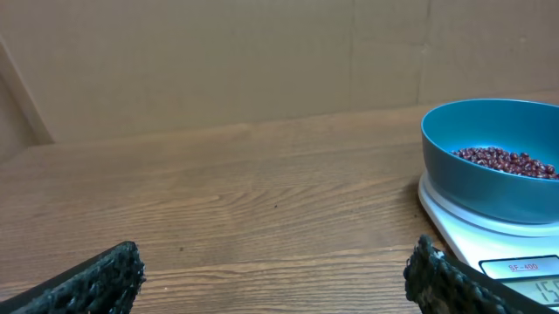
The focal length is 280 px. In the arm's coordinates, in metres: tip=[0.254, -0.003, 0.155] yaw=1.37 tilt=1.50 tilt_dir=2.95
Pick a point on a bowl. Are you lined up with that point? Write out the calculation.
Bowl: pixel (511, 125)
Spot straight below the gripper: below the picture
Gap right in the picture ≈ 0.267 m
Gap up in the picture ≈ 0.245 m
Picture right, in the arm's axes = (cos(yaw), sin(yaw)) = (cos(1.37), sin(1.37)) = (0.199, 0.980)
Picture up, in the arm's axes = (-sin(yaw), cos(yaw)) = (-0.980, 0.199)
Move = gap right × picture right + gap up × picture up = 0.267 × (0.199, 0.980) + 0.245 × (-0.980, 0.199) = (-0.187, 0.310) m
Goal = tip + move = (0.254, -0.003) + (-0.187, 0.310) = (0.067, 0.307) m
Distance to move = √((-0.187)² + 0.310²) = 0.362 m
Lined up (within 0.02 m)? 0.362 ≥ 0.02, so no
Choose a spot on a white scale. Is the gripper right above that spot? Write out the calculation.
White scale: pixel (507, 249)
Spot straight below the gripper: below the picture
Gap right in the picture ≈ 0.195 m
Gap up in the picture ≈ 0.115 m
Picture right, in the arm's axes = (cos(yaw), sin(yaw)) = (cos(1.37), sin(1.37)) = (0.199, 0.980)
Picture up, in the arm's axes = (-sin(yaw), cos(yaw)) = (-0.980, 0.199)
Move = gap right × picture right + gap up × picture up = 0.195 × (0.199, 0.980) + 0.115 × (-0.980, 0.199) = (-0.074, 0.214) m
Goal = tip + move = (0.254, -0.003) + (-0.074, 0.214) = (0.180, 0.211) m
Distance to move = √((-0.074)² + 0.214²) = 0.226 m
Lined up (within 0.02 m)? 0.226 ≥ 0.02, so no
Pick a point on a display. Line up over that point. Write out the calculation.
Display: pixel (540, 289)
Spot straight below the gripper: below the picture
Gap right in the picture ≈ 0.196 m
Gap up in the picture ≈ 0.079 m
Picture right, in the arm's axes = (cos(yaw), sin(yaw)) = (cos(1.37), sin(1.37)) = (0.199, 0.980)
Picture up, in the arm's axes = (-sin(yaw), cos(yaw)) = (-0.980, 0.199)
Move = gap right × picture right + gap up × picture up = 0.196 × (0.199, 0.980) + 0.079 × (-0.980, 0.199) = (-0.038, 0.208) m
Goal = tip + move = (0.254, -0.003) + (-0.038, 0.208) = (0.216, 0.205) m
Distance to move = √((-0.038)² + 0.208²) = 0.211 m
Lined up before moving (within 0.02 m)? 0.211 ≥ 0.02, so no
